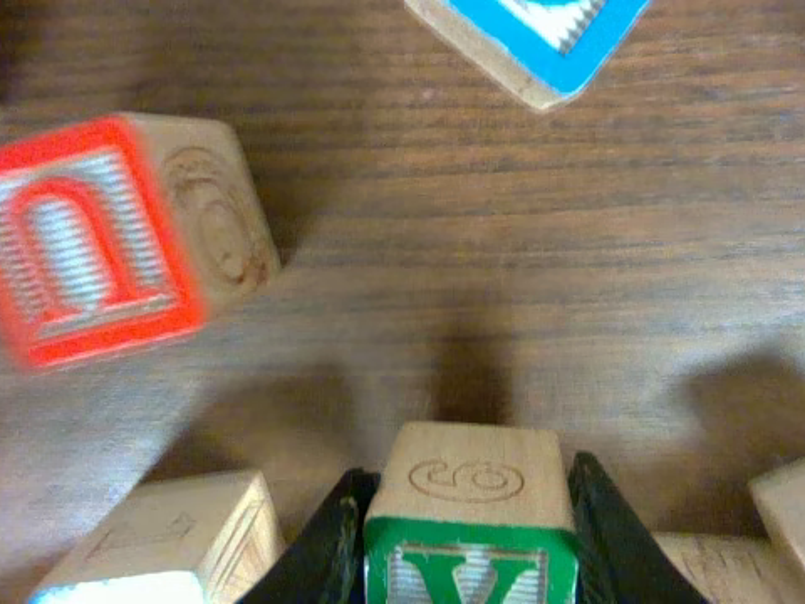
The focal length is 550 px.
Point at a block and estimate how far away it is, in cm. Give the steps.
Pixel: (470, 539)
Opposite edges: (368, 513), (571, 513)
Apparent size = 571 − 368 = 203 px
True size ≈ 3.0 cm
Depth = focal length × true size / apparent size = 550 × 3.0 / 203 = 8.1 cm
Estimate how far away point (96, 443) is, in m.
0.12
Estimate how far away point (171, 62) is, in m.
0.10
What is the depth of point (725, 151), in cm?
10.0
